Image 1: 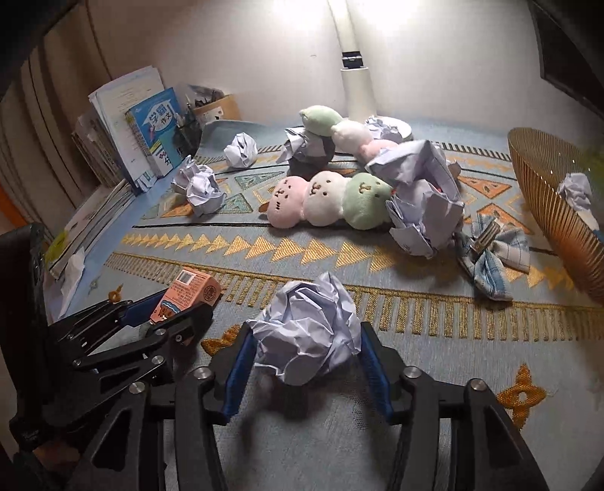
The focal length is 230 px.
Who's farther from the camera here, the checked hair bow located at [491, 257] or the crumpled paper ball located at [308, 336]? The checked hair bow is more distant.
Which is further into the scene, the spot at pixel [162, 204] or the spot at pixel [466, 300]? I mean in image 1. The spot at pixel [162, 204], by depth.
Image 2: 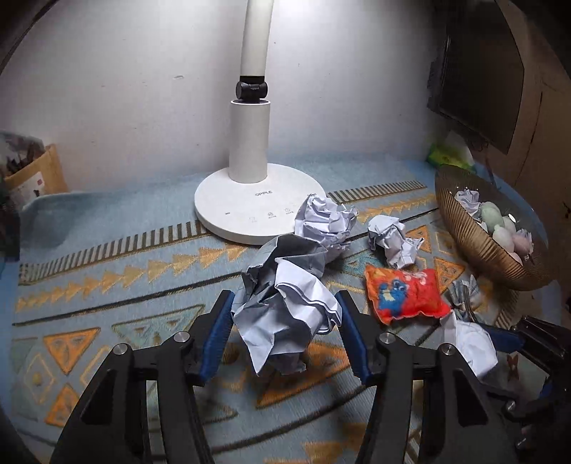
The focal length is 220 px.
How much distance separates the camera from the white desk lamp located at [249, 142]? Looks like 225mm.
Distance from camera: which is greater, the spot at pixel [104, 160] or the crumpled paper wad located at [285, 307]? My answer is the spot at pixel [104, 160].
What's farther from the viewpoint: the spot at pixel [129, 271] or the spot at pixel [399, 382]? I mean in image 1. The spot at pixel [129, 271] is the farther one.
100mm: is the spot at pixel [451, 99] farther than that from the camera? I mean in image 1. Yep
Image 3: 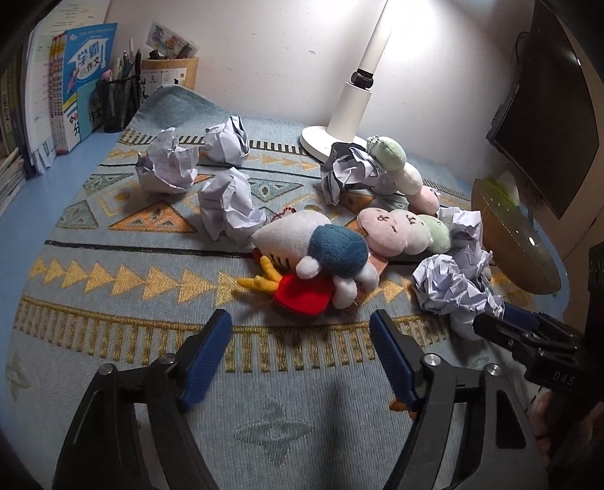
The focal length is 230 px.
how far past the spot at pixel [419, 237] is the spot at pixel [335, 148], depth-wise The gap is 38mm.
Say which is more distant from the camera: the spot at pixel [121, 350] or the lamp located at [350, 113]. Farther: the lamp located at [350, 113]
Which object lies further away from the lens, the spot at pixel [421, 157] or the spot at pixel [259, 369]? The spot at pixel [421, 157] is more distant.
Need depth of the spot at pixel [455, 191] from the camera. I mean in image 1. The camera is 125mm from the spot at pixel [455, 191].
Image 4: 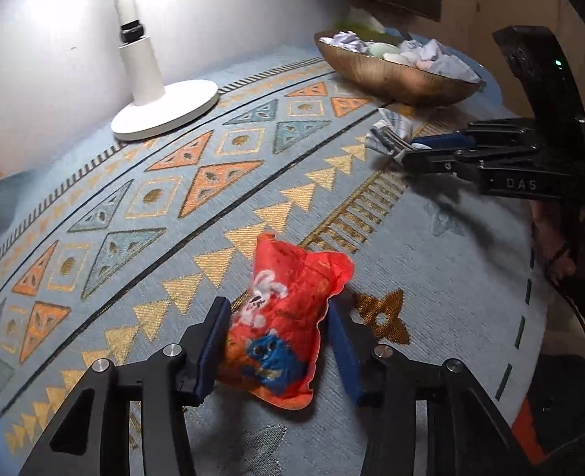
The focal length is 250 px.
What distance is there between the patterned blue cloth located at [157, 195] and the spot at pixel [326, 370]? 179mm or so.
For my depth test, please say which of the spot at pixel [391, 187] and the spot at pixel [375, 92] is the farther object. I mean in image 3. the spot at pixel [375, 92]
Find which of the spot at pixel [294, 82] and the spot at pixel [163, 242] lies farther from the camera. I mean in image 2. That's the spot at pixel [294, 82].
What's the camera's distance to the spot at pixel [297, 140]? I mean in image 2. Roughly 325mm.
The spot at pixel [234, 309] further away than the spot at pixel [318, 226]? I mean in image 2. Nope
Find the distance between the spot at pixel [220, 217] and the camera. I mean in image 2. It's roughly 209mm from the lens.
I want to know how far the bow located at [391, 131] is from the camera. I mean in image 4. Close to 185mm.
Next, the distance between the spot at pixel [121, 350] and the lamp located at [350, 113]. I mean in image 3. About 399mm.
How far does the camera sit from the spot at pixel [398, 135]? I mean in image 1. Roughly 213mm from the viewpoint.
